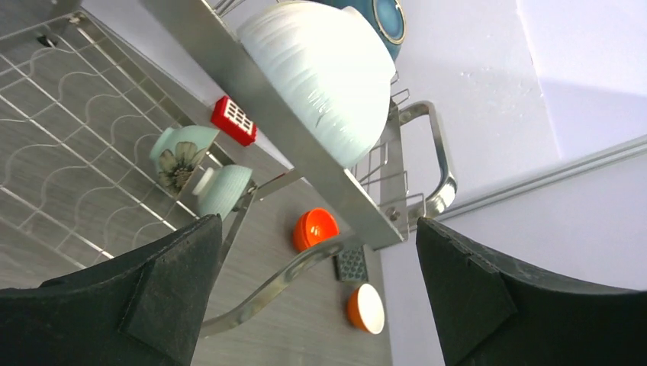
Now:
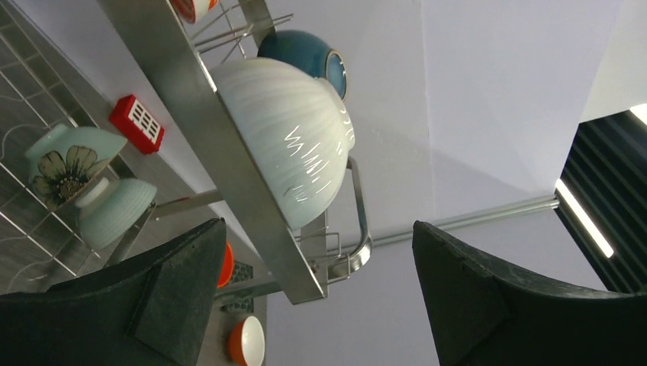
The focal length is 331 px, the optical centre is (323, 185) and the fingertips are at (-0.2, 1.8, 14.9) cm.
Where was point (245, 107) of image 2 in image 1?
[263, 47]
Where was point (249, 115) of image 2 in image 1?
[267, 54]
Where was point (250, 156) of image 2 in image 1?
[278, 94]
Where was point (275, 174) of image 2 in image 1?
[302, 105]
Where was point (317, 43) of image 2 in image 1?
out of view
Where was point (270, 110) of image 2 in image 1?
[286, 44]
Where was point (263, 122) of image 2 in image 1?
[281, 56]
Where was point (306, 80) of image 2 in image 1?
[324, 7]
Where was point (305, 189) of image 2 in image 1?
[339, 116]
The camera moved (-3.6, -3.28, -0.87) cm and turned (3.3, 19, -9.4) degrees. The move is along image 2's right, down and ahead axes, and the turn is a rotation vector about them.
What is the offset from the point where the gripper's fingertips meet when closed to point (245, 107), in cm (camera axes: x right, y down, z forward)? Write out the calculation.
Match in image 1: (263, 47)
Lens distortion: small
Corrected for the turn = (263, 47) rotated by (-3.3, -19, 9.4) degrees = (167, 37)
Shift in x = 167 - 245 = -78 px
Pixels from centre = 167 - 323 = -156 px
Depth = (focal length * move right - pixels from centre * move ahead) / shift = (331 * (-3.6) - (-156) * (-0.87)) / (-78) = (-1191.6 - 135.72) / (-78) = -1327.32 / (-78) = 17.0 cm
Right of the camera = (x - centre x) * depth / focal length = (245 - 323) * 17.0 / 331 = -4.0 cm
Down from the camera = (y - centre y) * depth / focal length = (107 - 185) * 17.0 / 331 = -4.0 cm
From the fingertips = (right, down, depth) - fingertips = (-4.0, -4.0, 17.0) - (-0.2, 1.8, 14.9) = (-3.8, -5.8, 2.1) cm
Would closing now pinch that exact spot? no
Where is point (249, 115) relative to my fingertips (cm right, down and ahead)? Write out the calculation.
Match in image 1: (267, 54)
Lens distortion: small
Corrected for the turn = (267, 54) rotated by (-3.3, -19, 9.4) degrees = (170, 45)
Shift in x = 170 - 249 = -79 px
Pixels from centre = 170 - 323 = -153 px
Depth = (focal length * move right - pixels from centre * move ahead) / shift = (331 * (-3.6) - (-153) * (-0.87)) / (-79) = (-1191.6 - 133.11) / (-79) = -1324.71 / (-79) = 16.8 cm
Right of the camera = (x - centre x) * depth / focal length = (249 - 323) * 16.8 / 331 = -3.8 cm
Down from the camera = (y - centre y) * depth / focal length = (115 - 185) * 16.8 / 331 = -3.6 cm
From the fingertips = (right, down, depth) - fingertips = (-3.8, -3.6, 16.8) - (-0.2, 1.8, 14.9) = (-3.6, -5.4, 1.9) cm
Would closing now pinch that exact spot? no
